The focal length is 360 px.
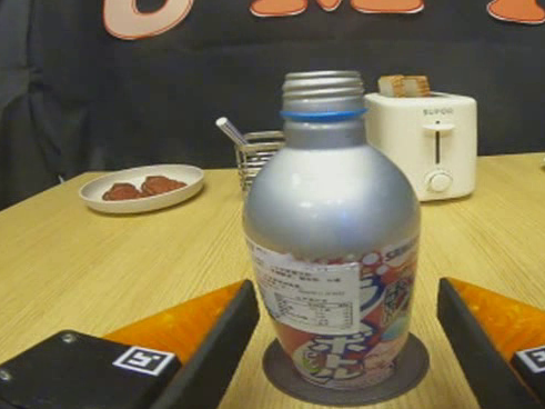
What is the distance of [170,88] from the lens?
2.606ft

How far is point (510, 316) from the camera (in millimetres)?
102

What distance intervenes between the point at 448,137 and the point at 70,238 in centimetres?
47.6

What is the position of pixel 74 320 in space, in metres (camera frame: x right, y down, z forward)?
(-0.165, 0.112, 0.253)

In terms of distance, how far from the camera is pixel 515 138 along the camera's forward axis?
0.636 m

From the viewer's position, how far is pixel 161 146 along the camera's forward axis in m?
0.871

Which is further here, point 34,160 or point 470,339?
point 34,160

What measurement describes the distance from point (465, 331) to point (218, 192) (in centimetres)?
46.6

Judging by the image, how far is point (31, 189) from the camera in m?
0.866

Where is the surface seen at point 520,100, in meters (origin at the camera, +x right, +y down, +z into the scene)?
(0.510, -0.238, 0.598)

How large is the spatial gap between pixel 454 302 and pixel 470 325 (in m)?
0.019

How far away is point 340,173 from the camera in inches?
4.57

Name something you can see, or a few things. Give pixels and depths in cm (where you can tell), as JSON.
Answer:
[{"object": "wire holder", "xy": [258, 156]}, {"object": "silver bottle", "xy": [333, 236], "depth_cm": 11.3}, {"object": "wooden table", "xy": [61, 269], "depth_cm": 33.2}, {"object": "plate", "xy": [141, 188], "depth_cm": 55.6}, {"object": "dark round coaster", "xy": [347, 395]}, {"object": "white toaster", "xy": [427, 141], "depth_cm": 37.1}]

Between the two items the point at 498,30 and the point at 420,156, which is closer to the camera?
the point at 420,156

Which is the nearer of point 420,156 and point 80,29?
point 420,156

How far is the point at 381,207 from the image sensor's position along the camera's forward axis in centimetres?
11.4

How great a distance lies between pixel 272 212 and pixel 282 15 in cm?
69.3

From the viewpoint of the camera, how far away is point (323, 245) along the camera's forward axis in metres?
0.114
